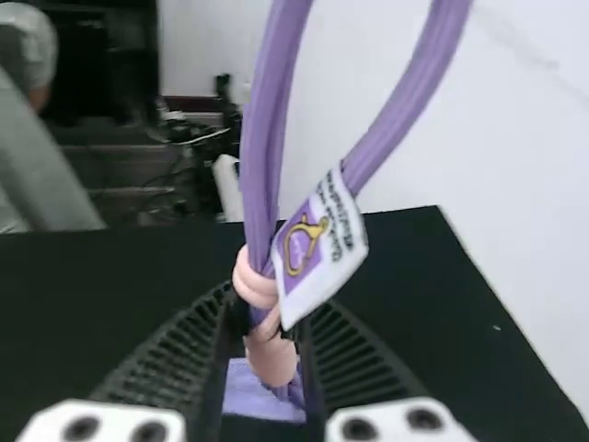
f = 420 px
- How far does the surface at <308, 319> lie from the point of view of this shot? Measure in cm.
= 10.7
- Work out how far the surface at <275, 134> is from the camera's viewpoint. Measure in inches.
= 4.2
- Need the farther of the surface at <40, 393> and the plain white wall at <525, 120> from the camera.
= plain white wall at <525, 120>
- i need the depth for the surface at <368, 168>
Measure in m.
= 0.098
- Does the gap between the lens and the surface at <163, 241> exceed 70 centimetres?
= No
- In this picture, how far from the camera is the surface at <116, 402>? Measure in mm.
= 81
